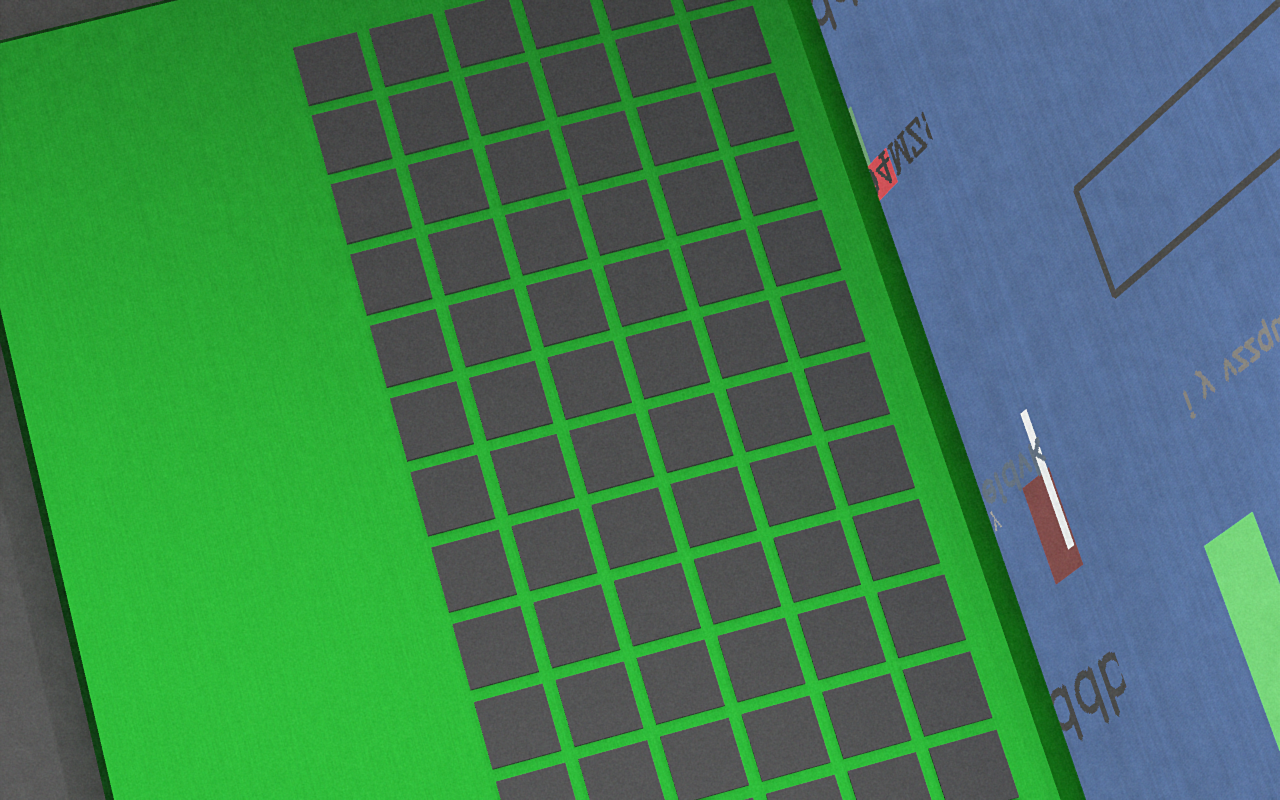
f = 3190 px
The estimated depth of the point at (98,48) from the camera is 77.4 centimeters.
The point at (794,365) appears at a camera distance of 74.6 centimeters.
distance from the point at (98,48) to the point at (516,134) is roughly 10.4 centimeters
Along the camera's viewing axis, the point at (296,199) is 76.0 centimeters out.
A string stretched from the point at (794,365) to the point at (296,199) would measure 12.5 centimeters.
The camera's distance to the point at (451,49) comes out to 77.5 centimeters.
In camera coordinates, the point at (664,459) has a depth of 73.6 centimeters.
The estimated depth of the point at (276,39) from the camera is 77.6 centimeters.
